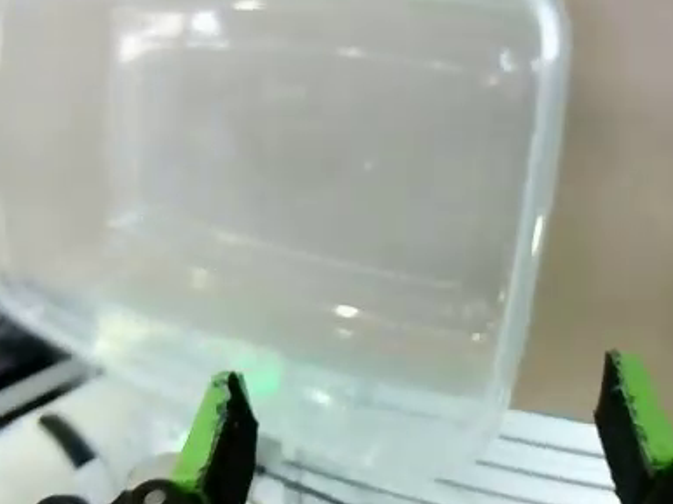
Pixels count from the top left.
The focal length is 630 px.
From the viewpoint of this photo, the surface at column 197, row 236 is 15.6 inches away.
The distance from the camera to the surface at column 49, row 72 is 17.2 inches.
Comparing the surface at column 122, row 482 and the surface at column 140, row 75, the smaller distance from the camera belongs to the surface at column 140, row 75.
